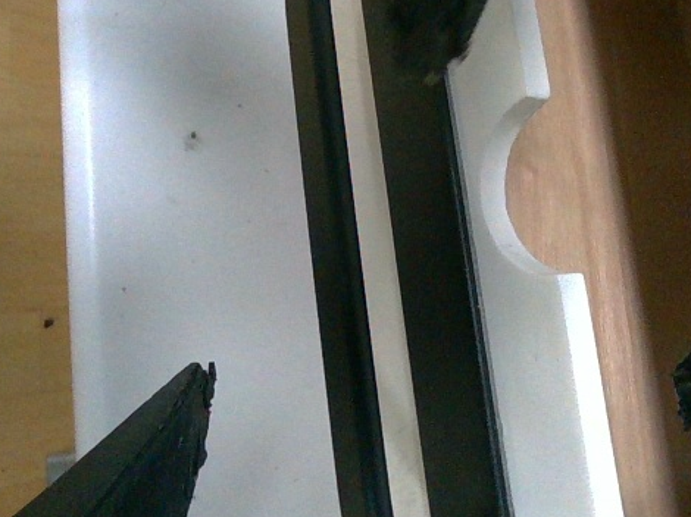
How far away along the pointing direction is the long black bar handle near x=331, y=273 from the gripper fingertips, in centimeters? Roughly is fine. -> 4 cm
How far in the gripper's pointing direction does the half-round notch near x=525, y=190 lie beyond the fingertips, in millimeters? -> 129 mm
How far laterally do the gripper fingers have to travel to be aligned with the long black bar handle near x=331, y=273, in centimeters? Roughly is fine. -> 2 cm left
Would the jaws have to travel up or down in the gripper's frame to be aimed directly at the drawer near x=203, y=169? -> down
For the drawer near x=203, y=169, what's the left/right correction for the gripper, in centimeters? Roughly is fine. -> 10 cm left
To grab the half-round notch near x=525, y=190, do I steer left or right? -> right
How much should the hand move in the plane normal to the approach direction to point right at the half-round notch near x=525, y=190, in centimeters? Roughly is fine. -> 5 cm right; 3 cm down
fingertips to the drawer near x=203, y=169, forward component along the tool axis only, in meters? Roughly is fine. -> 0.19 m
